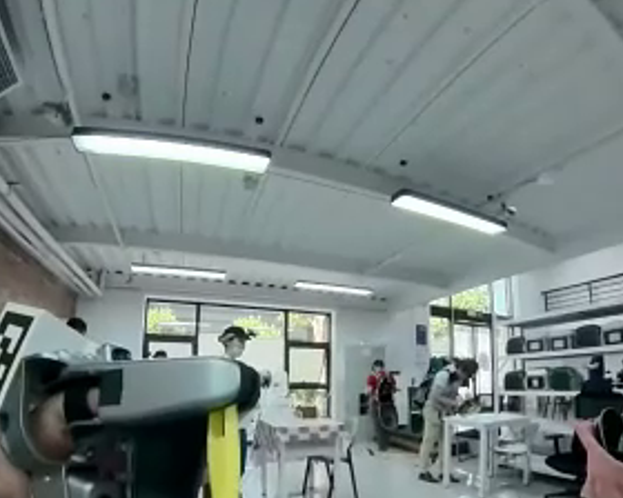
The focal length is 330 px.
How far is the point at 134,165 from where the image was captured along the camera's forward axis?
2.824 metres

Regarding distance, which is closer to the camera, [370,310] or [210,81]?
[210,81]

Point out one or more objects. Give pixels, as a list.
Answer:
- brush handle (219,463)

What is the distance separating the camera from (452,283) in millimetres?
4864

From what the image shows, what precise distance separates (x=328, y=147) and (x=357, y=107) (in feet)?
1.543

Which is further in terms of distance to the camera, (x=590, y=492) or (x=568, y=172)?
(x=568, y=172)

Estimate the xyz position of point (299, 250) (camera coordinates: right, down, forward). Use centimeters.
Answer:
(-16.0, 0.9, 445.6)

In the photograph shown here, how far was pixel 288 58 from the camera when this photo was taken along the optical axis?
1939 millimetres

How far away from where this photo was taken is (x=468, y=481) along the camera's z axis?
2737 millimetres

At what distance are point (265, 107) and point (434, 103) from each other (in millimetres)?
1086

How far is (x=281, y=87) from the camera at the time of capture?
213.8 centimetres

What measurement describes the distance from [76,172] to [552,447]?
16.317ft

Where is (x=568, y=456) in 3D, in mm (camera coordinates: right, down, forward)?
(2239, 1649, 2002)

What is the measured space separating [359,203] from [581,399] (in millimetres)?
2804

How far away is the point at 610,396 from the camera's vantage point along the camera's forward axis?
1.961 m

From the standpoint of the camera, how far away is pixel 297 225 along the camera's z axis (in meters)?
3.839

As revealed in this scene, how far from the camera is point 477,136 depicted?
2354 mm

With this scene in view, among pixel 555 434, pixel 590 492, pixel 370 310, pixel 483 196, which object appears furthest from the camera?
pixel 370 310
